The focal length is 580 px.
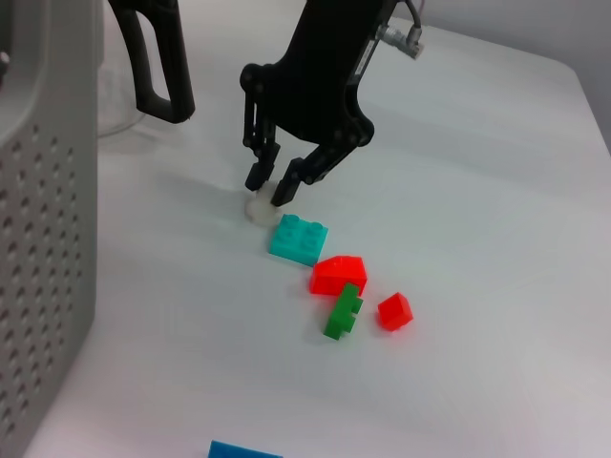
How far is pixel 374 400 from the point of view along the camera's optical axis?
29.4 centimetres

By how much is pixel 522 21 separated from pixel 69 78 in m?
0.66

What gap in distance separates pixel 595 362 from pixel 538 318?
0.04 meters

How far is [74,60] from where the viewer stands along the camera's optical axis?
0.612ft

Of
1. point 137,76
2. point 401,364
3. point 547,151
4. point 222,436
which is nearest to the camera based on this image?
point 222,436

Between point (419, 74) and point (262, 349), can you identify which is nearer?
point (262, 349)

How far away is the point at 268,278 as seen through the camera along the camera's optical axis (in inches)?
13.48

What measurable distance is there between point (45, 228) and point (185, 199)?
0.18 metres

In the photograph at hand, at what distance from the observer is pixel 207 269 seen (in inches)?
13.31

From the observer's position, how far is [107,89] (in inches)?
18.08

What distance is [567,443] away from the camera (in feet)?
0.98

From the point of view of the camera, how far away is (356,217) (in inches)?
15.87

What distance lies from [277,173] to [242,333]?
0.15 m

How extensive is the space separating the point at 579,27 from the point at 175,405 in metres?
0.67

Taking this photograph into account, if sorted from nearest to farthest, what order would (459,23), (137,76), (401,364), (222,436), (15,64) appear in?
(15,64)
(222,436)
(401,364)
(137,76)
(459,23)

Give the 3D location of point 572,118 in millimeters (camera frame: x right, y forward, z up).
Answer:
(274, 590, 115)

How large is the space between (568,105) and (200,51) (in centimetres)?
38.0

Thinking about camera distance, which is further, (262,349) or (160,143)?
(160,143)

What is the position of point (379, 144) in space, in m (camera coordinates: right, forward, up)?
(0.066, 0.481, 0.073)

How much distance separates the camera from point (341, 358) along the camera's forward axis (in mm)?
309

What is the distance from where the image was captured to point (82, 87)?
0.20m

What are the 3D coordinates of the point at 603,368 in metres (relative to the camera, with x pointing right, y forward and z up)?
(0.177, 0.342, -0.080)

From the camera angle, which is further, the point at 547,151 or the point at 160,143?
the point at 547,151
